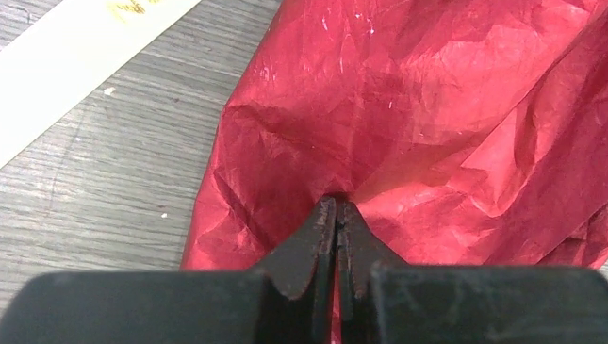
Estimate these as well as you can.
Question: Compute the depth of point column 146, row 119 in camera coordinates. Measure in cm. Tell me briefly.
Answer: 14.0 cm from the camera.

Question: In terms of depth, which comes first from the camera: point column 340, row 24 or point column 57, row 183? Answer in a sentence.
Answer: The closer one is point column 340, row 24.

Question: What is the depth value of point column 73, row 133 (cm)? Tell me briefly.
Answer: About 13.7 cm from the camera.

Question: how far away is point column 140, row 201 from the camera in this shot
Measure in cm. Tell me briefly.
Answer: About 14.6 cm.

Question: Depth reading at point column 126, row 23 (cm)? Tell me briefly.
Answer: Around 13.2 cm.

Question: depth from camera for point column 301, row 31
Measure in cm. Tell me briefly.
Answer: Somewhere near 11.8 cm.

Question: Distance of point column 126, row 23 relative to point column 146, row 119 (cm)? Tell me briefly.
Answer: About 3.1 cm.

